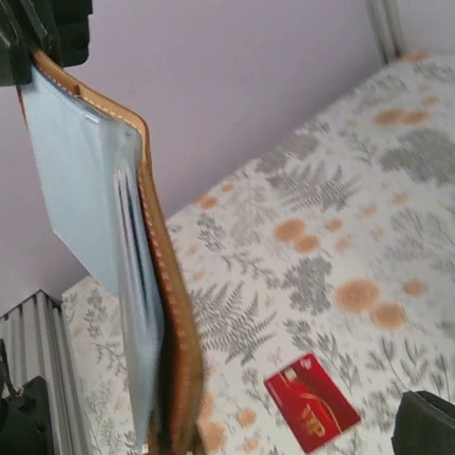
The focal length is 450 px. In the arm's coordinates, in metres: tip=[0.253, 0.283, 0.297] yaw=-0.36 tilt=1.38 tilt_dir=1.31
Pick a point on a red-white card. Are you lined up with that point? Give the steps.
Red-white card: pixel (319, 414)
Spot straight below the gripper: (189, 418)
Gap right in the picture ≈ -0.018 m (as if seen from straight overhead; perspective puts the point's pixel right of the landing spot)
Gap up in the picture ≈ 0.171 m
Picture right, in the arm's axes = (cos(yaw), sin(yaw)) = (cos(-0.36), sin(-0.36)) = (0.936, -0.352)
Picture up, in the arm's axes = (-sin(yaw), cos(yaw)) = (0.352, 0.936)
Move = gap right × picture right + gap up × picture up = -0.018 × (0.936, -0.352) + 0.171 × (0.352, 0.936) = (0.043, 0.166) m
Target = tip + move = (0.253, 0.283) + (0.043, 0.166) = (0.296, 0.449) m
Length of the move = √(0.043² + 0.166²) = 0.171 m
Lined up (within 0.02 m)? 0.171 ≥ 0.02, so no
